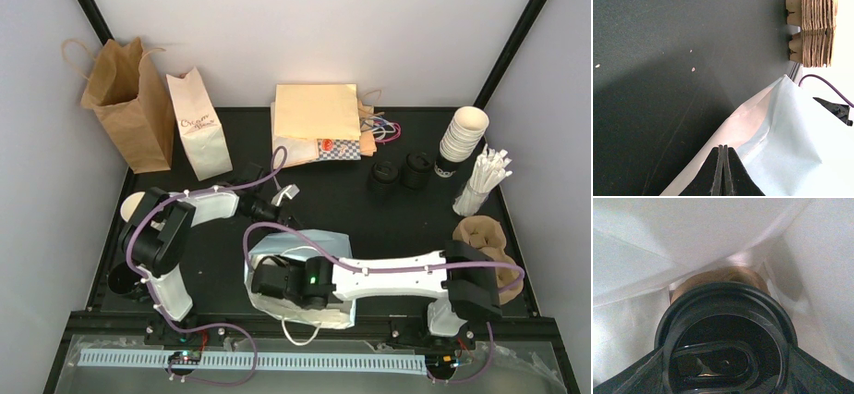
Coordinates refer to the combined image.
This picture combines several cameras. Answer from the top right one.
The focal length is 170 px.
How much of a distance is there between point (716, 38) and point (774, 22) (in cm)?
21.7

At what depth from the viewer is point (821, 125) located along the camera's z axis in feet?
0.516

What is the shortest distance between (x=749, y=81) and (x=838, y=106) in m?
0.245

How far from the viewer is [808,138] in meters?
0.151

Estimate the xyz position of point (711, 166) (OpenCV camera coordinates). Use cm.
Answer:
(-0.5, 2.8, 6.8)

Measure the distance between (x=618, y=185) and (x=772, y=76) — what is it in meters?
0.334

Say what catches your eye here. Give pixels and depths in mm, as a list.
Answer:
- pale blue paper bag (789, 139): 159 mm

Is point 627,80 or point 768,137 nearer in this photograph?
point 627,80

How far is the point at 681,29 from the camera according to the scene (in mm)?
143

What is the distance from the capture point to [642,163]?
0.125 metres

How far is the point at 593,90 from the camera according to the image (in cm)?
9.4

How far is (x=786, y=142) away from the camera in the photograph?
159mm

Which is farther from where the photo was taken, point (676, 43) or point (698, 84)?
point (698, 84)

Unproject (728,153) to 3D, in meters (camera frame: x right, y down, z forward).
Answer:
(0.003, 0.027, 0.080)

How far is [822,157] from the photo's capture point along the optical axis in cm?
14.3

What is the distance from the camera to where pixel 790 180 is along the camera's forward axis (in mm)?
138

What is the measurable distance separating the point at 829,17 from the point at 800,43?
0.302ft
